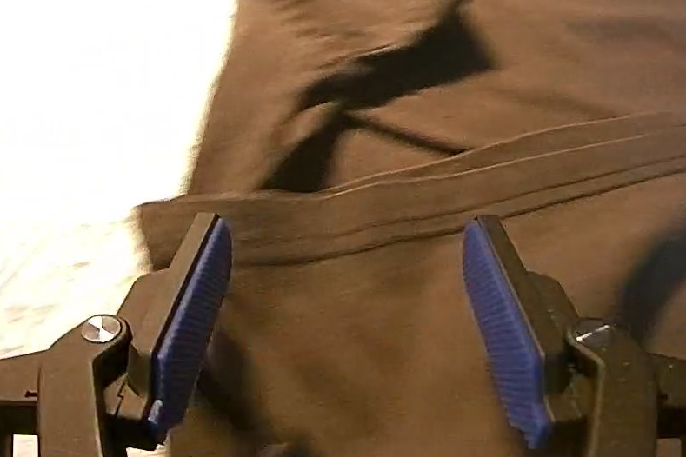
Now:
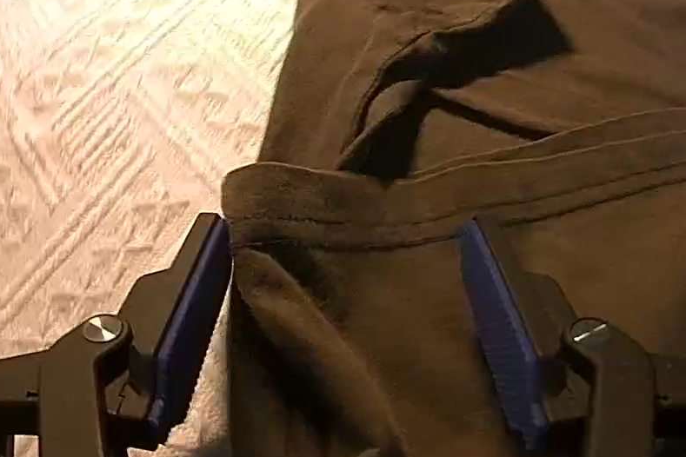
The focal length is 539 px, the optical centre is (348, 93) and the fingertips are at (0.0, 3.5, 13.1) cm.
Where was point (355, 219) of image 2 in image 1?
[271, 235]
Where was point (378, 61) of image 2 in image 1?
[298, 84]
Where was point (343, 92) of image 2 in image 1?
[264, 115]
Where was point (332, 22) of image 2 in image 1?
[260, 46]
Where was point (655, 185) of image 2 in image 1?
[570, 197]
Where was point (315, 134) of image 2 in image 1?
[237, 156]
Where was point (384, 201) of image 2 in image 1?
[299, 217]
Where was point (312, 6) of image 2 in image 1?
[244, 29]
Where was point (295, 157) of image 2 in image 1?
[218, 178]
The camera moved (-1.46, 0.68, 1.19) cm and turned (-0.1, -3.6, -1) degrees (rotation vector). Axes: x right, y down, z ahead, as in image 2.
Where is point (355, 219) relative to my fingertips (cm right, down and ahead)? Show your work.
In image 1: (271, 235)
Lens distortion: small
With the camera's turn undone = (271, 235) rotated by (0.1, 3.6, 1) degrees = (303, 232)
Shift in x = 303 - 355 = -52 px
Pixels from centre = 303 - 348 = -45 px
Depth = (focal length * move right - pixels from centre * move ahead) / shift = (539 * (-1.46) - (-45) * 1.19) / (-52) = (-786.94 - (-53.55)) / (-52) = -733.39 / (-52) = 14.1 cm
Right of the camera = (x - centre x) * depth / focal length = (355 - 348) * 14.1 / 539 = 0.2 cm
Down from the camera = (y - centre y) * depth / focal length = (219 - 93) * 14.1 / 539 = 3.3 cm
Offset = (right, down, depth) - fingertips = (0.2, 3.3, 14.1) - (0.0, 3.5, 13.1) = (0.2, -0.2, 1.0) cm
Is that point where the fingertips would close? maybe
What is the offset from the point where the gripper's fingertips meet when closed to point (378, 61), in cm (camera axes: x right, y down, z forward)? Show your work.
In image 1: (298, 84)
Lens distortion: small
With the camera's turn undone = (298, 84) rotated by (0.1, 3.6, 1) degrees = (332, 83)
Shift in x = 332 - 378 = -46 px
Pixels from centre = 332 - 348 = -16 px
Depth = (focal length * move right - pixels from centre * move ahead) / shift = (539 * (-1.46) - (-16) * 1.19) / (-46) = (-786.94 - (-19.04)) / (-46) = -767.9 / (-46) = 16.7 cm
Right of the camera = (x - centre x) * depth / focal length = (378 - 348) * 16.7 / 539 = 0.9 cm
Down from the camera = (y - centre y) * depth / focal length = (61 - 93) * 16.7 / 539 = -1.0 cm
Offset = (right, down, depth) - fingertips = (0.9, -1.0, 16.7) - (0.0, 3.5, 13.1) = (0.9, -4.5, 3.6) cm
Is that point where the fingertips would close? no
